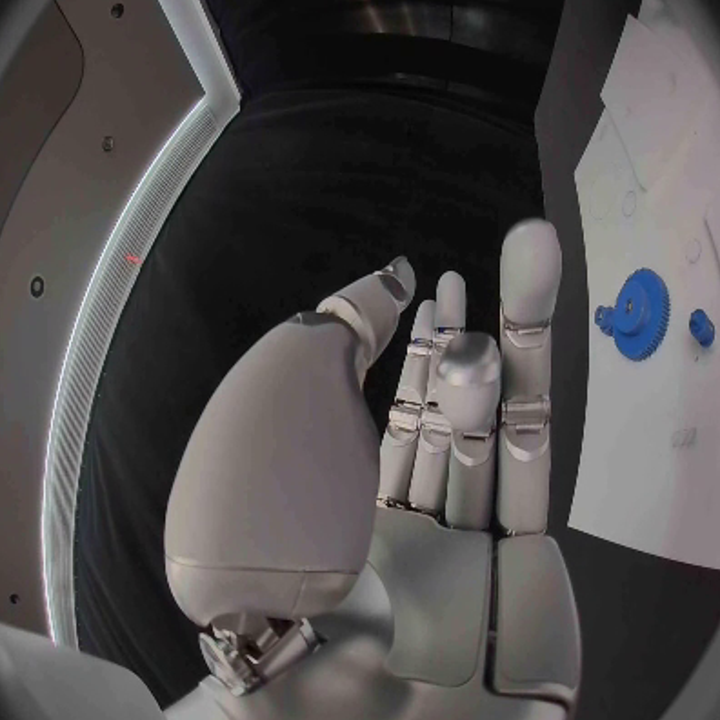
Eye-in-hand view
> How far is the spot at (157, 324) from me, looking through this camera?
819 mm.
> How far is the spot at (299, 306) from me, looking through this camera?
637 mm.
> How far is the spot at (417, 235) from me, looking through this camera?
593 mm.
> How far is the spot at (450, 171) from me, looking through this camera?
620 mm.
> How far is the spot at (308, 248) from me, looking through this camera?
679 mm.
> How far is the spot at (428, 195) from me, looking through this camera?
617 mm.
